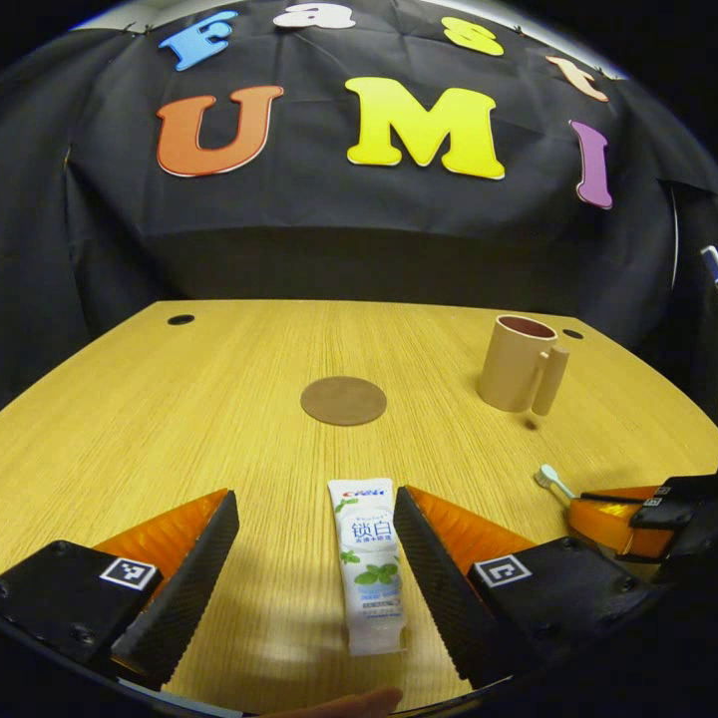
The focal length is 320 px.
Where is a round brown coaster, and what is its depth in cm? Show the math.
Position in the image: (343, 400)
Edge pixels: (300, 400), (386, 400)
Span in the image = 386 - 300 = 86 px
Real span: about 8.6 cm
Distance = focal length * real span / span in the image = 320 * 8.6 / 86 = 32.0 cm
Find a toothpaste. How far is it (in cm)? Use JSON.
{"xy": [360, 497], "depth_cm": 19.0}
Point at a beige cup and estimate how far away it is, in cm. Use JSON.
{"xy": [525, 367], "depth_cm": 26.2}
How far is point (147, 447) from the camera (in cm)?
23.9
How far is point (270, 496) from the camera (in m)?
0.204
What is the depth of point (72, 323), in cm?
54.2
